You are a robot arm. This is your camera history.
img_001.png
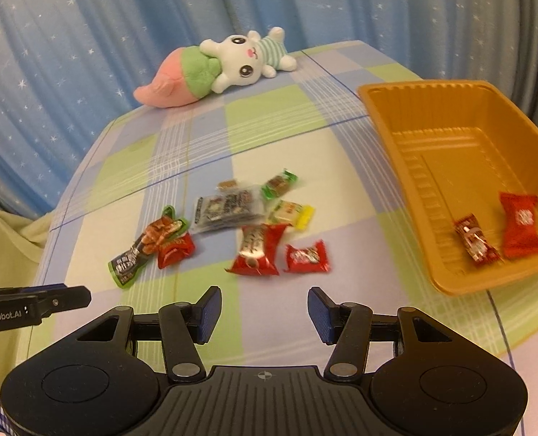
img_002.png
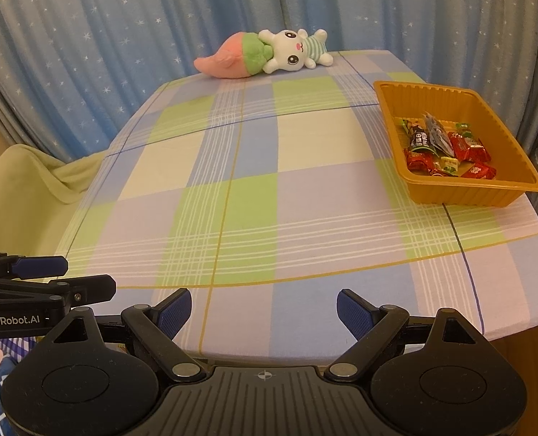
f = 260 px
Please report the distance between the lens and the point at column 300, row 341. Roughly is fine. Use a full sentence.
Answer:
The camera's distance to the point at column 300, row 341 comes out to 23 cm.
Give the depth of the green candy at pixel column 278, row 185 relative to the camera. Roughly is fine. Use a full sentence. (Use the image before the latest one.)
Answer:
The range from the camera to the green candy at pixel column 278, row 185 is 30 cm.
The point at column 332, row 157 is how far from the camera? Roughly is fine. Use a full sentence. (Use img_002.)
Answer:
Measured from the camera, the point at column 332, row 157 is 39 cm away.
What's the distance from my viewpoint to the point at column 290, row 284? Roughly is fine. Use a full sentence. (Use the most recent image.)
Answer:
The camera sees the point at column 290, row 284 at a depth of 27 cm.
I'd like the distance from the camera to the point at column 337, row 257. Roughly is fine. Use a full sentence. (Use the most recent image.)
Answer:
The point at column 337, row 257 lies at roughly 28 cm from the camera.
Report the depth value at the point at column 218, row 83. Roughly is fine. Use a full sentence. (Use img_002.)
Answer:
From where the picture was taken, the point at column 218, row 83 is about 69 cm away.
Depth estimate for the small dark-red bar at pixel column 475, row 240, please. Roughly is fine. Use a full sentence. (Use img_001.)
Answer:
Relative to the camera, the small dark-red bar at pixel column 475, row 240 sits at a depth of 19 cm.
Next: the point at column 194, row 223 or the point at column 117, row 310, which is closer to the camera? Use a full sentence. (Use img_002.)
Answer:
For the point at column 194, row 223 versus the point at column 117, row 310, closer to the camera is the point at column 117, row 310.
